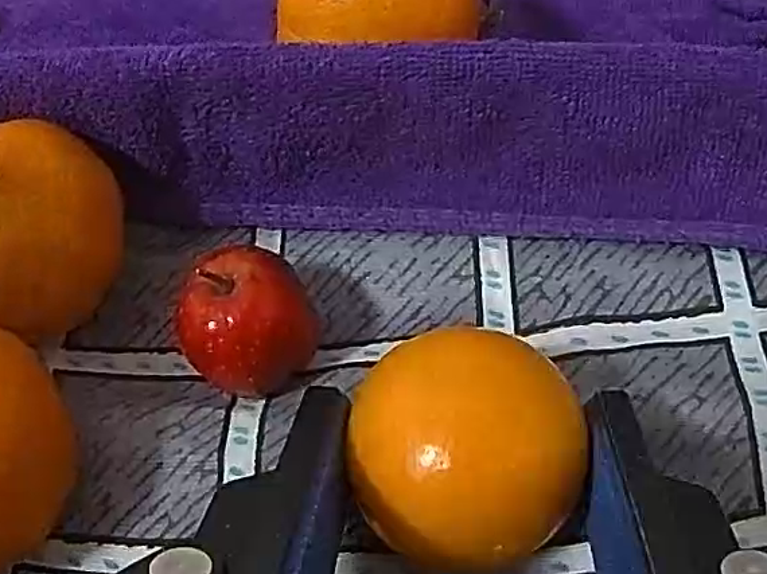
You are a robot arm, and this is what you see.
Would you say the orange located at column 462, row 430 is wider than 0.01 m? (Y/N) Y
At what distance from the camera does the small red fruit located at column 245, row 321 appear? 0.125 m
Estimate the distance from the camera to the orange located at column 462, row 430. 0.098 m
